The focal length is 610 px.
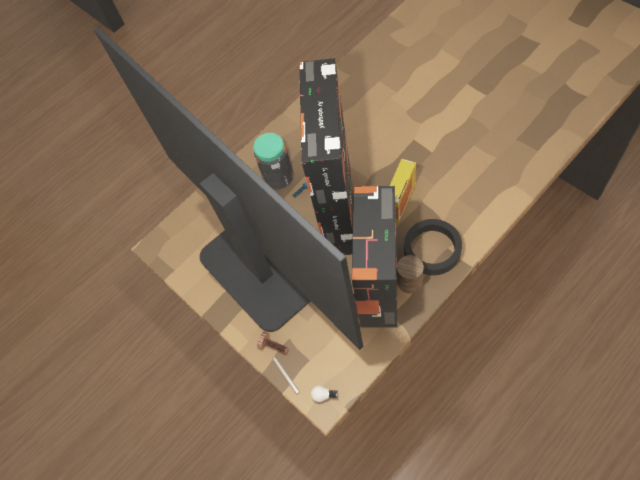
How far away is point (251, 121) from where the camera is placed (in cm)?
212.6

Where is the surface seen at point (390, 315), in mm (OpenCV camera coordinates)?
(112, 120, 975)

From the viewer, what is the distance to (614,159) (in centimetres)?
165.1

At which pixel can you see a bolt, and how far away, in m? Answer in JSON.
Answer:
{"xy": [270, 343], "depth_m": 1.020}

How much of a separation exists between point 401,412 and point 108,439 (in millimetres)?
803

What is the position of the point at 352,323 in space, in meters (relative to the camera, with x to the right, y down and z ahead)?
(0.044, 0.113, 0.827)

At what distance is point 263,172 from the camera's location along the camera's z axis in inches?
44.72

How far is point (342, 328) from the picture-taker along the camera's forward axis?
0.914m

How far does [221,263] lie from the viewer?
43.77 inches

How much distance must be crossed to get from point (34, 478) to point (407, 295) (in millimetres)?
1230

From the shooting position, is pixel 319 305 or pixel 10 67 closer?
pixel 319 305

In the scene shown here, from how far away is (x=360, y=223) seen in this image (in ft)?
2.938

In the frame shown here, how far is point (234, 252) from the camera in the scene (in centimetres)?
111.9

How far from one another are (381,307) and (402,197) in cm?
22.5

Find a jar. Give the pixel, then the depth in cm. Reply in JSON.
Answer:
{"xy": [273, 160], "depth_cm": 109.8}

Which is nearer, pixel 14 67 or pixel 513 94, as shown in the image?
pixel 513 94

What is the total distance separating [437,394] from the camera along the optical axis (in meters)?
1.622

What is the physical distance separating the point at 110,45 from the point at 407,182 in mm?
526

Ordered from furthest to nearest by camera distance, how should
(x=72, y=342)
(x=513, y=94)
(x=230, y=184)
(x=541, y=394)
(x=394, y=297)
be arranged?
(x=72, y=342) → (x=541, y=394) → (x=513, y=94) → (x=394, y=297) → (x=230, y=184)
